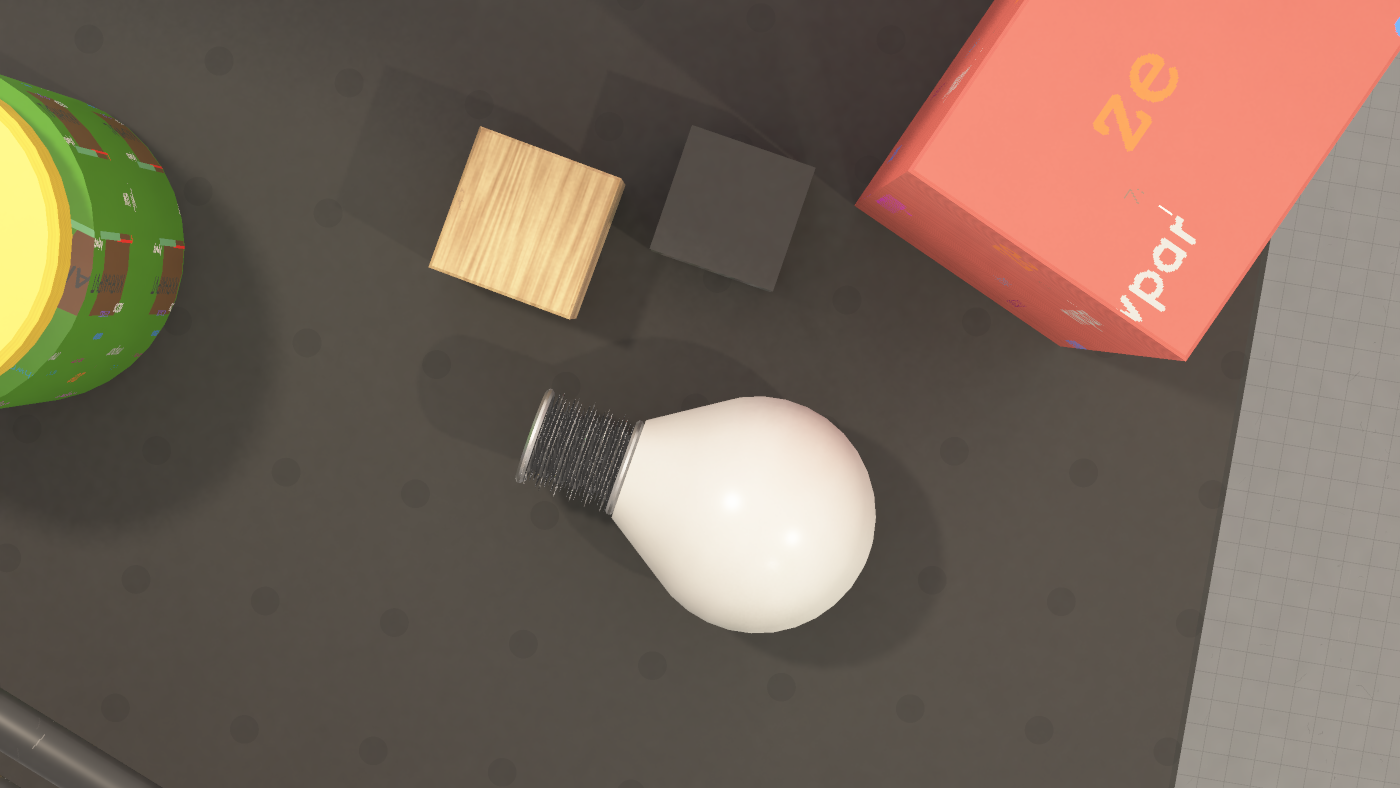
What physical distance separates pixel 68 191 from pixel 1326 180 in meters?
0.879

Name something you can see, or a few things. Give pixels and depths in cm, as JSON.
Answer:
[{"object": "block", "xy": [527, 223], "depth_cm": 63.4}, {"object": "cube", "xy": [732, 208], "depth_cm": 63.8}]

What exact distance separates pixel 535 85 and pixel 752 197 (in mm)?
72

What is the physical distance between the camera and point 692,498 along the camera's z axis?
0.620m

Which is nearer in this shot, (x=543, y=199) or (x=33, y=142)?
(x=33, y=142)

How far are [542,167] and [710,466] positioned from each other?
8.5 cm

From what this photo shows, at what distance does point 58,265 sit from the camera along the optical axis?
550mm

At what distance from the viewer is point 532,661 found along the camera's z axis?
67.5cm

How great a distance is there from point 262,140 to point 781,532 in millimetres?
176

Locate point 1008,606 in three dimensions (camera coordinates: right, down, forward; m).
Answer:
(0.081, 0.056, 0.675)

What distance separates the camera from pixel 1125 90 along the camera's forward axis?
0.494 m

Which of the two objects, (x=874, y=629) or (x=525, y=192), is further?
(x=874, y=629)

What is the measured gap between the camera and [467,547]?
67.4cm

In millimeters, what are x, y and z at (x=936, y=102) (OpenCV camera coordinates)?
(54, -67, 587)

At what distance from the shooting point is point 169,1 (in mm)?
669

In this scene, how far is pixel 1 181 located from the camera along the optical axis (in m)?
0.547

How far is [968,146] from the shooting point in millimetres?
495

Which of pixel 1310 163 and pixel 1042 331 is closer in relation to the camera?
pixel 1310 163
